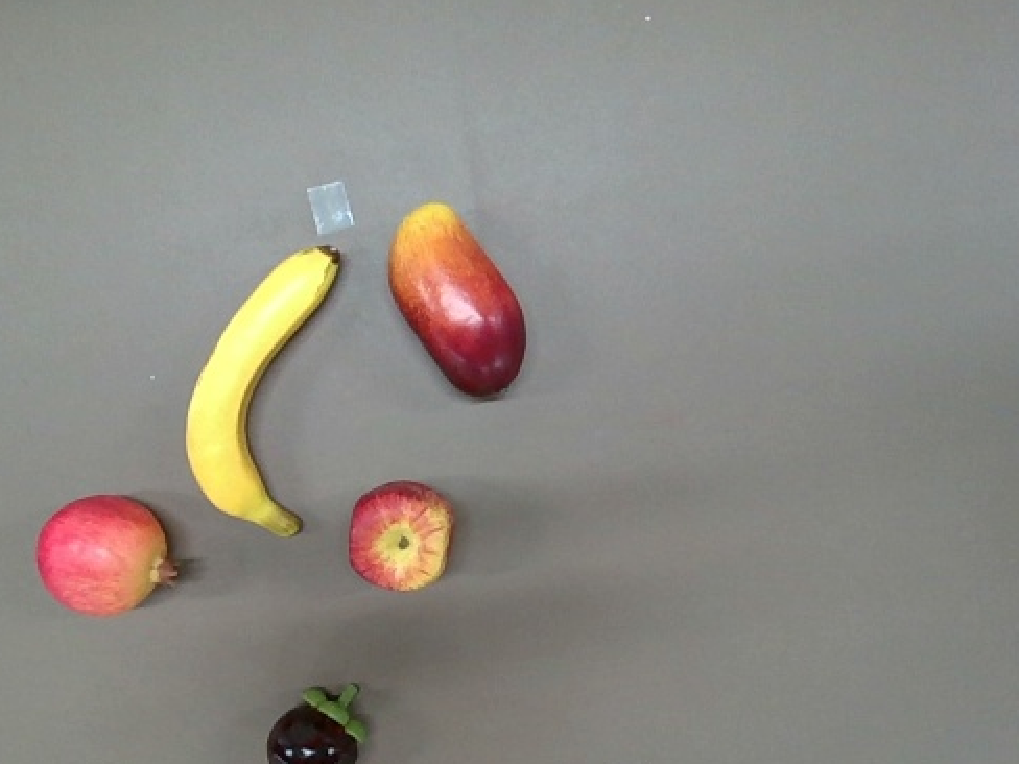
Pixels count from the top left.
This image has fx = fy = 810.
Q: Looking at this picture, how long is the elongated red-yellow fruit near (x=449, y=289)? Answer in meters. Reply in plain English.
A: The estimated length of the elongated red-yellow fruit near (x=449, y=289) is 0.117 meters.
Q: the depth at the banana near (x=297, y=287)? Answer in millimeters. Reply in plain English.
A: From where the picture was taken, the banana near (x=297, y=287) is about 497 millimeters away.
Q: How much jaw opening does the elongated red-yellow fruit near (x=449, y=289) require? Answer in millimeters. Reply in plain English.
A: The breadth of the elongated red-yellow fruit near (x=449, y=289) is about 62 millimeters.
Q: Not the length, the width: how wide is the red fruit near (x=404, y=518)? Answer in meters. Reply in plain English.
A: The red fruit near (x=404, y=518) is approximately 0.061 meters in width.
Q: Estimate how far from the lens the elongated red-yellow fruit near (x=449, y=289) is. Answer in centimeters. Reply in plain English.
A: In camera coordinates, the elongated red-yellow fruit near (x=449, y=289) has a depth of 47.6 centimeters.
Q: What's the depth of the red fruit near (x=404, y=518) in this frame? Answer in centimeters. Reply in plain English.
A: The z-distance from the camera to the red fruit near (x=404, y=518) is 49.6 centimeters.
